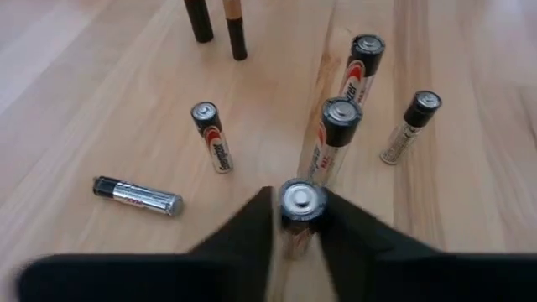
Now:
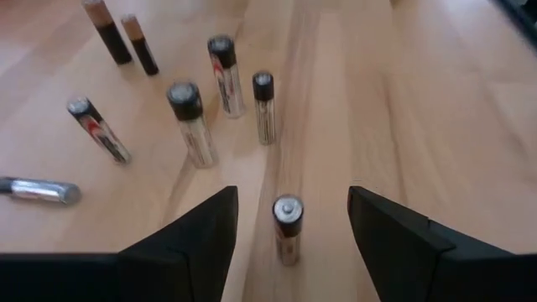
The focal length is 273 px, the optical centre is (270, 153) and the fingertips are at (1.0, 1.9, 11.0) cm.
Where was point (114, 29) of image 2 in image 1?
[202, 3]
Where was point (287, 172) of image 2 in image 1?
[420, 202]
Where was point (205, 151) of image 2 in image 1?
[334, 172]
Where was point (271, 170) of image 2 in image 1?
[401, 197]
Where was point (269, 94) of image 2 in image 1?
[425, 121]
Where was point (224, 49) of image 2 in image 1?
[374, 52]
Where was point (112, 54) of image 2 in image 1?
[195, 30]
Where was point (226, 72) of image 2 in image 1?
[363, 79]
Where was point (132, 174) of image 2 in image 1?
[237, 185]
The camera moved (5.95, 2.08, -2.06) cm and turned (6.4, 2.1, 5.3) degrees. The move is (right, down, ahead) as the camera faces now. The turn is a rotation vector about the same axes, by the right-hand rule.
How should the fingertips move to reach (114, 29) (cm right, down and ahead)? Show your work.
In image 1: (202, 3)
Lens distortion: small
Without the rotation = (202, 3) rotated by (-6.4, -2.1, -5.3) degrees = (183, 46)
Parallax in x = 183 − 114 = 69 px
Pixels from centre = 183 − 270 = -87 px
Depth = (focal length × move right − pixels from centre × move ahead) ÷ parallax = (273 × 5.95 − (-87) × (-2.06)) ÷ 69 = (1624.35 − 179.22) ÷ 69 = 1445.13 ÷ 69 = 20.9 cm
Right of the camera ≈ -12.1 cm
Down from the camera ≈ -9.6 cm
From the fingertips = (right, down, depth) − fingertips = (-12.1, -9.6, 20.9) − (1.0, 1.9, 11.0) = (-13.1, -11.5, 9.9) cm
Would the fingertips close on that exact spot? no
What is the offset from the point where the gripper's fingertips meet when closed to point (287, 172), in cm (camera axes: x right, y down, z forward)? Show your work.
In image 1: (420, 202)
Lens distortion: small
Without the rotation = (420, 202) rotated by (-6.4, -2.1, -5.3) degrees = (416, 219)
Parallax in x = 416 − 287 = 129 px
Pixels from centre = 416 − 270 = 146 px
Depth = (focal length × move right − pixels from centre × move ahead) ÷ parallax = (273 × 5.95 − 146 × (-2.06)) ÷ 129 = (1624.35 − (-300.76)) ÷ 129 = 1925.11 ÷ 129 = 14.9 cm
Right of the camera = (x − centre x) × depth ÷ focal length = (287 − 270) × 14.9 ÷ 273 = 0.9 cm
Down from the camera = (y − centre y) × depth ÷ focal length = (172 − 153) × 14.9 ÷ 273 = 1.0 cm
From the fingertips = (right, down, depth) − fingertips = (0.9, 1.0, 14.9) − (1.0, 1.9, 11.0) = (-0.1, -0.9, 3.9) cm
Would the fingertips close on that exact spot? no
